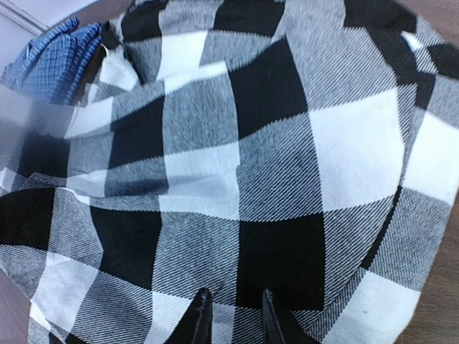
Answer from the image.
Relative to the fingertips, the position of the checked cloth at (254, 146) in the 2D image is higher.
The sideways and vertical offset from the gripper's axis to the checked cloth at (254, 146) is 8 mm to the right and 53 mm up.
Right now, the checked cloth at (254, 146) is 68 mm from the gripper tips.
